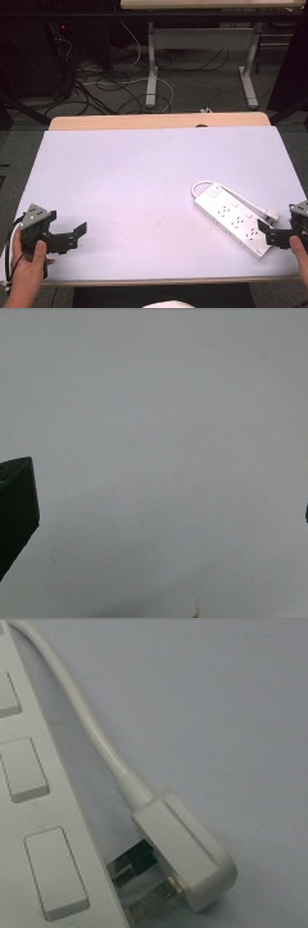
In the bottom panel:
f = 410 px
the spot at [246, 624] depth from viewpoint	10.6 inches
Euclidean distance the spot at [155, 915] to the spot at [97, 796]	2.2 inches
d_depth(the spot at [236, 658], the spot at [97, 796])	2.7 inches
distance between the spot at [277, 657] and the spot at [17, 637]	6.1 inches
